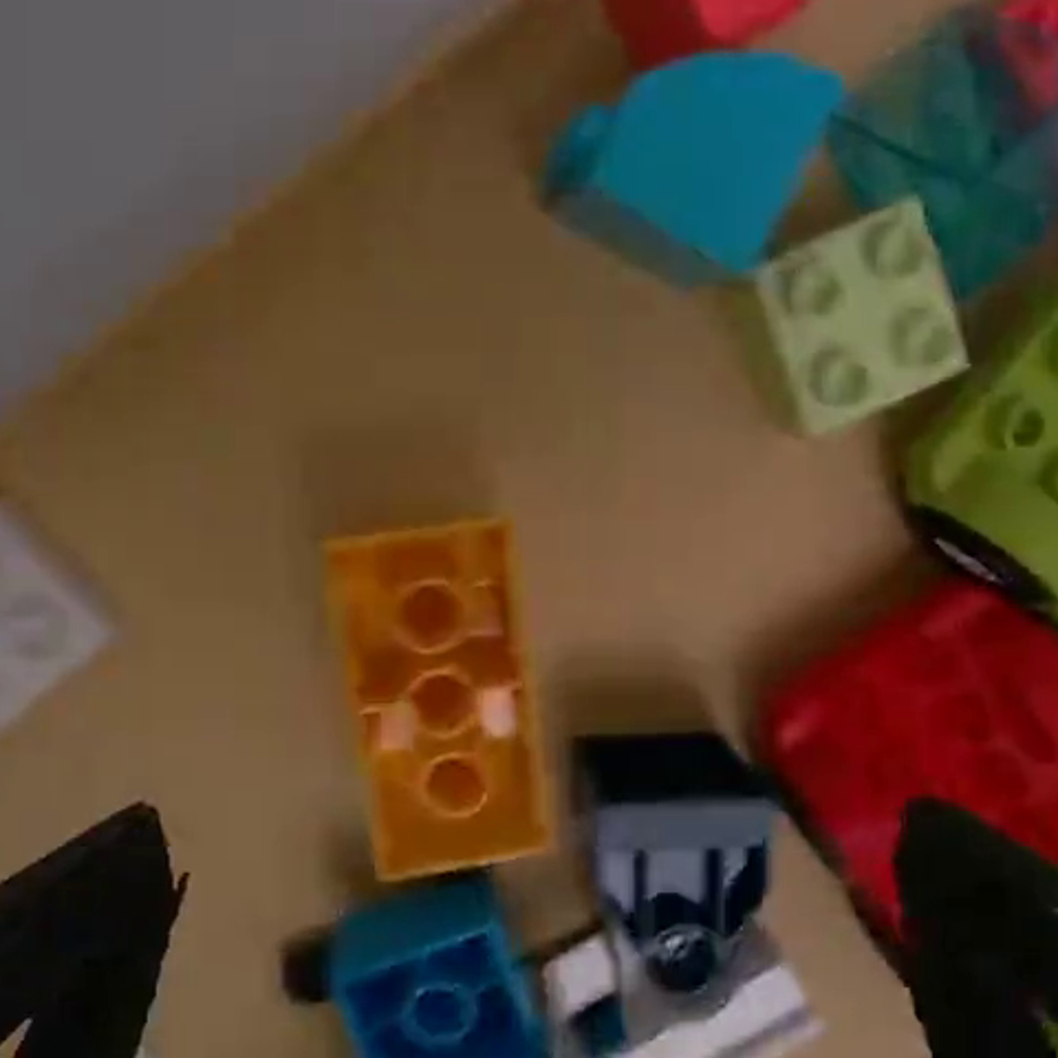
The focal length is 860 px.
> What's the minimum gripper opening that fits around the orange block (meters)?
I'd put it at 0.031m.
